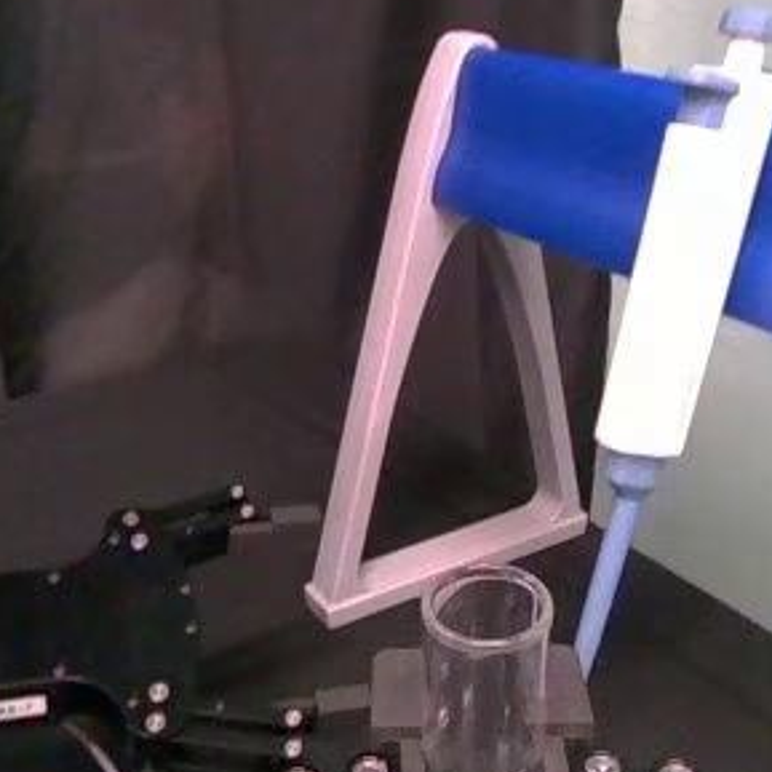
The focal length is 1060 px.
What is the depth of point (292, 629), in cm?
51.5
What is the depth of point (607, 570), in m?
0.354
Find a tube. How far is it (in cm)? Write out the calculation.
Pixel: (484, 615)
Endpoints: (423, 730), (538, 730)
Size in the image = 538 − 423 = 115 px
Actual size ≈ 1.5 cm
Depth = focal length × actual size / size in the image = 1060 × 1.5 / 115 = 13.8 cm
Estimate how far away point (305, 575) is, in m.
0.557
